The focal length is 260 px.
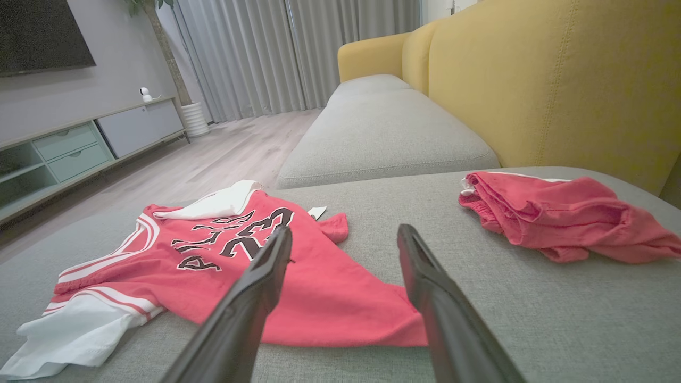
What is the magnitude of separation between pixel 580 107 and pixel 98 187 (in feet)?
9.300

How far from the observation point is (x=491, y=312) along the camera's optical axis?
0.666 feet

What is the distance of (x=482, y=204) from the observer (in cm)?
29.1

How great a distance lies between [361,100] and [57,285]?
121.2cm

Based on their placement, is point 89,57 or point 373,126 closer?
point 373,126

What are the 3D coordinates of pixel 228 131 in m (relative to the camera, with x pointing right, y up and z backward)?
(-1.357, 0.983, -3.142)

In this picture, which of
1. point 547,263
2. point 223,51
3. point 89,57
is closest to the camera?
point 547,263

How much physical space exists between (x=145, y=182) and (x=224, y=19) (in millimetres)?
2539

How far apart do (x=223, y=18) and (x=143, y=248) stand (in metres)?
3.949

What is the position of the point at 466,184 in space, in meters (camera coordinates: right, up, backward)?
(0.160, 0.035, -0.332)

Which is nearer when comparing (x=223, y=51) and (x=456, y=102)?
(x=456, y=102)

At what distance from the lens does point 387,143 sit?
0.663m

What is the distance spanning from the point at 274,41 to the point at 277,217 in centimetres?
374.0

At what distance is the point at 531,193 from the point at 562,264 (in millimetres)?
71

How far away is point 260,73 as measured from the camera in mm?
3475

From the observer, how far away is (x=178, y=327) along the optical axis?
235 millimetres

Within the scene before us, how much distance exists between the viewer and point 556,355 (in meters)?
0.171

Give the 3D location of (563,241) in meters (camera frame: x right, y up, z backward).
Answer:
(0.190, -0.025, -0.218)

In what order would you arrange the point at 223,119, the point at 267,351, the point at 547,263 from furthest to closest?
the point at 223,119, the point at 547,263, the point at 267,351

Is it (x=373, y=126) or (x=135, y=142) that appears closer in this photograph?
(x=373, y=126)

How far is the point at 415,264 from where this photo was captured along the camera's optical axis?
0.276 ft

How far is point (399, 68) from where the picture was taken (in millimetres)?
2460

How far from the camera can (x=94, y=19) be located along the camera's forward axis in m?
2.189
